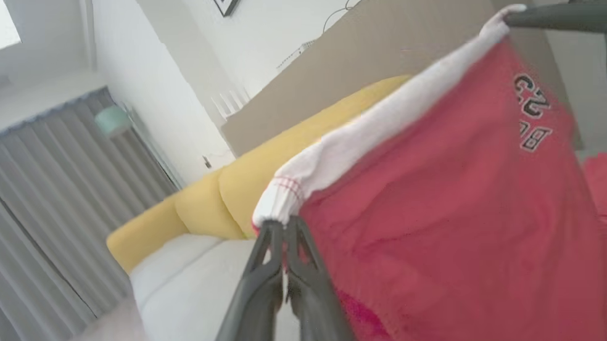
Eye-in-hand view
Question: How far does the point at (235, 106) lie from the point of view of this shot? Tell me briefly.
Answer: Roughly 1.95 meters.

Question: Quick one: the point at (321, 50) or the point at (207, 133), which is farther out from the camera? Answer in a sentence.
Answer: The more distant is the point at (207, 133).

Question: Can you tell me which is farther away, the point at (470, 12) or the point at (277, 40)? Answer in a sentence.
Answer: The point at (277, 40) is the farther one.

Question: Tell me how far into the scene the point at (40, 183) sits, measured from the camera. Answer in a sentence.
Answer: I'd estimate 2.91 meters.

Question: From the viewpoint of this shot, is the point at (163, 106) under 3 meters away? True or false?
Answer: True

